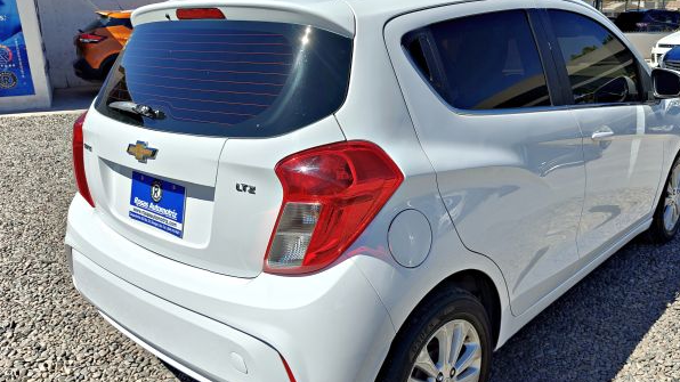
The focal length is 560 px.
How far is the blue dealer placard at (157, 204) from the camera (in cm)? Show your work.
Endpoints: (130, 196), (185, 213)
Physical size ≈ 17.3 cm
Size in pixels = sqrt((185 - 130)^2 + (213 - 196)^2) = 58 px
Distance = focal length * physical size / size in pixels = 560 * 17.3 / 58 = 167.0 cm
